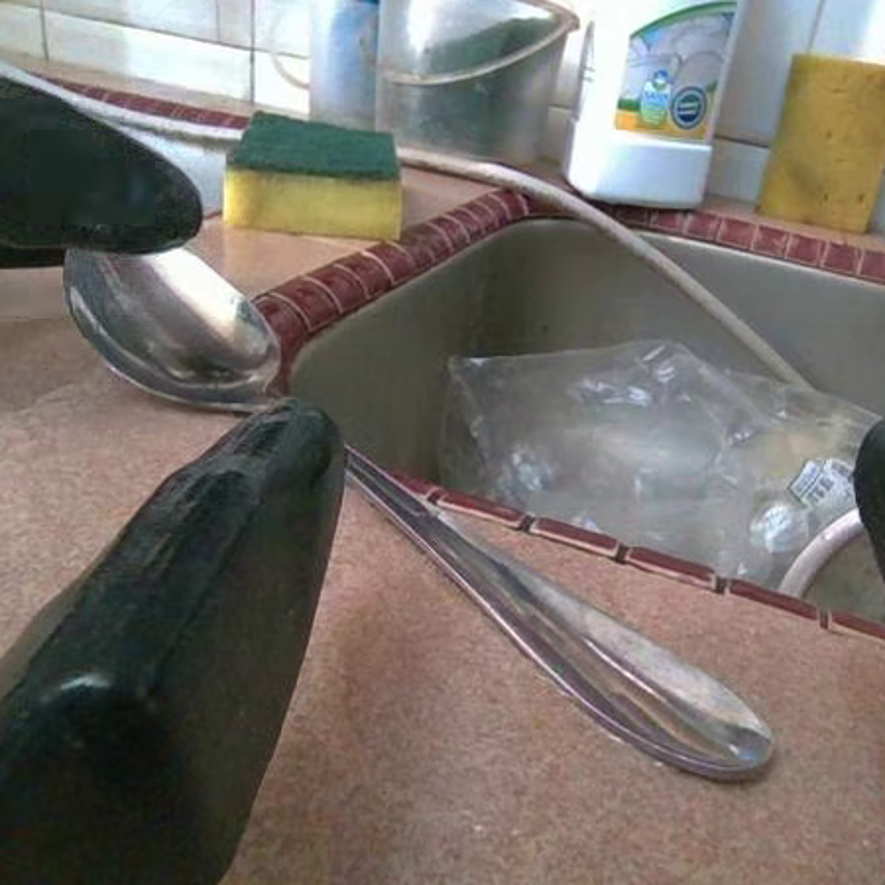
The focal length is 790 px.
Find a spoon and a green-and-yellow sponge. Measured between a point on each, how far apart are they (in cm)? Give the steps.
Spoon: pixel (164, 319), depth ~ 17.5 cm
Green-and-yellow sponge: pixel (317, 177), depth ~ 30.1 cm
Offset across the image ~ 6.7 cm
Depth offset = 30.1 - 17.5 = 12.6 cm
Total distance = sqrt(offset across the image**2 + depth offset**2) = sqrt(6.7**2 + 12.6**2) = 14.3 cm
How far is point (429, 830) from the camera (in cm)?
9.4
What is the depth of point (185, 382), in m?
0.171
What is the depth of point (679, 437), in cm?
40.1
